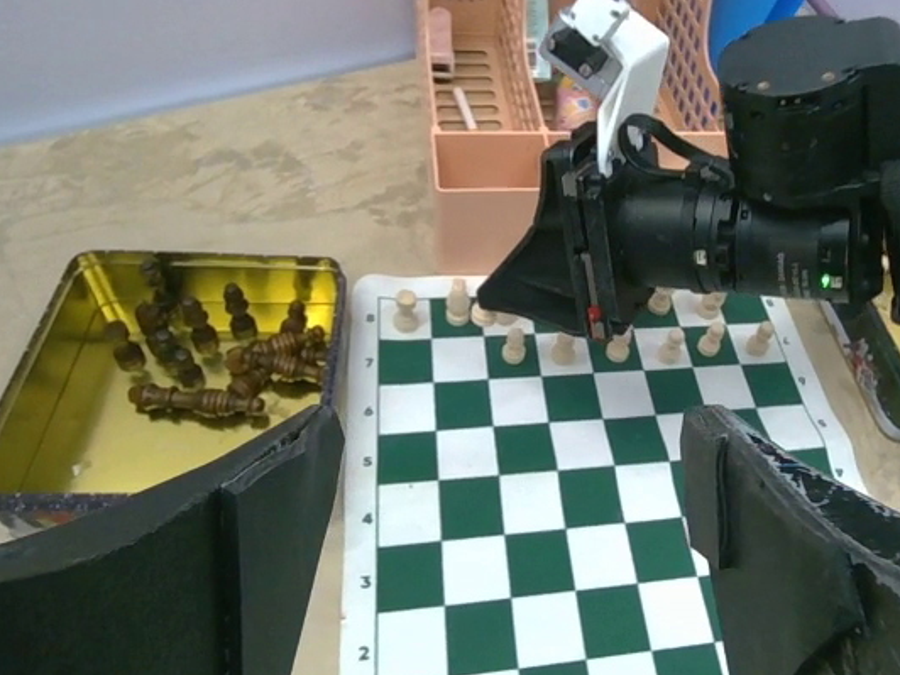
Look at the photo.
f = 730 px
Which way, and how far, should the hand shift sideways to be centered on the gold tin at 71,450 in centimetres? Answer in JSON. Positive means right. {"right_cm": -27.9}
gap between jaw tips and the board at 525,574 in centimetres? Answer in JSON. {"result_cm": 29.9}
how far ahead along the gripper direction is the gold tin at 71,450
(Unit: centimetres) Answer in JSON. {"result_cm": 13.8}
